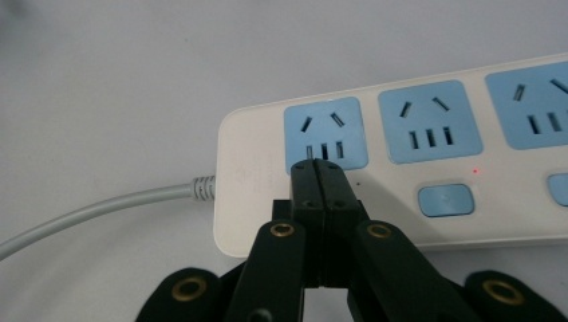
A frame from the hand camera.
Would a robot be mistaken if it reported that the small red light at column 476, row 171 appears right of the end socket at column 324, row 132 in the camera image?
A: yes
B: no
B: no
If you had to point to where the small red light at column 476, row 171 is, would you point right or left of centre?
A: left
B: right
B: right
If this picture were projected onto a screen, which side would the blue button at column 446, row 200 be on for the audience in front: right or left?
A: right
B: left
A: right
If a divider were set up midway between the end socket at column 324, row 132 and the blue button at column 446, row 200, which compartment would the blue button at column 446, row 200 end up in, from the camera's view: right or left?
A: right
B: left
A: right
